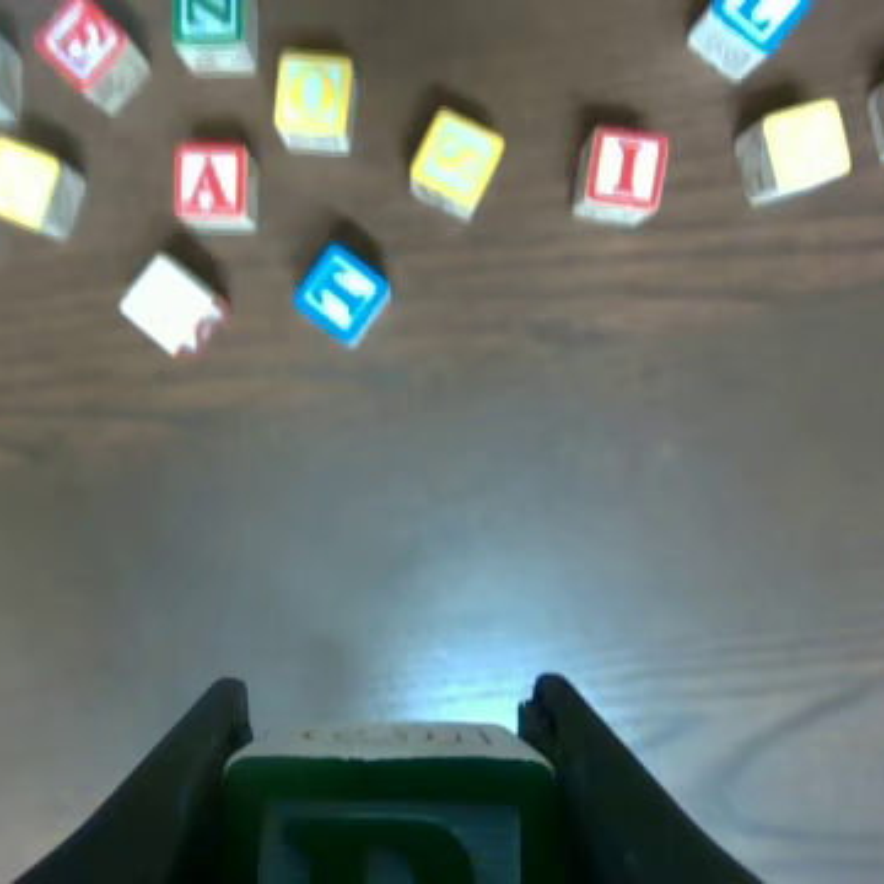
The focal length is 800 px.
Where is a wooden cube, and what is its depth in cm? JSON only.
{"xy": [622, 168], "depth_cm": 31.9}
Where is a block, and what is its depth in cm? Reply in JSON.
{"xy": [462, 148], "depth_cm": 32.1}
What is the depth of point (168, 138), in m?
0.355
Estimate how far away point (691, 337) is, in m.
0.353
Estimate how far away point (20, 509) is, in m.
0.372
